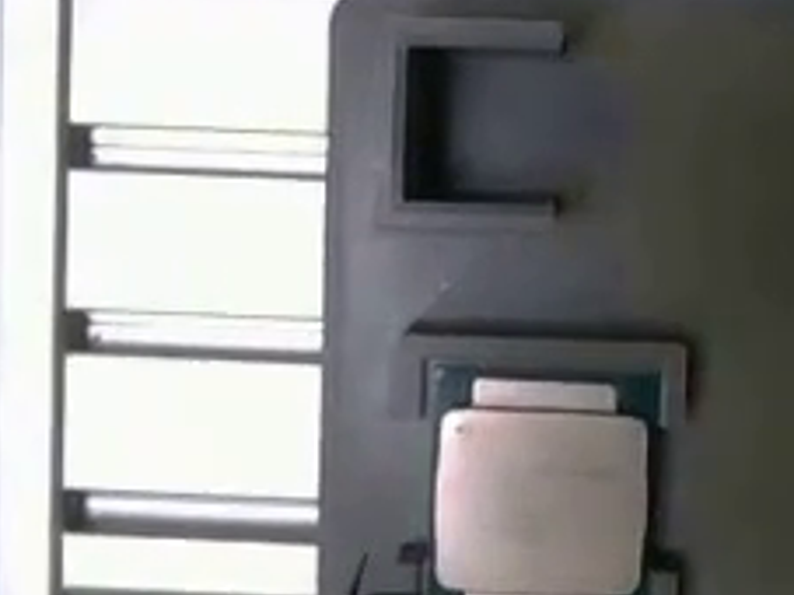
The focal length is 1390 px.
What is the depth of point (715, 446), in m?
0.29
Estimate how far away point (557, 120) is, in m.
0.29
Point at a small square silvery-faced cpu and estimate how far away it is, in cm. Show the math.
Location: (540, 463)
Endpoints: (435, 500), (648, 500)
Size in the image = 648 - 435 = 213 px
True size ≈ 4.3 cm
Distance from the camera = focal length * true size / size in the image = 1390 * 4.3 / 213 = 28.1 cm
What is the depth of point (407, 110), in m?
0.25
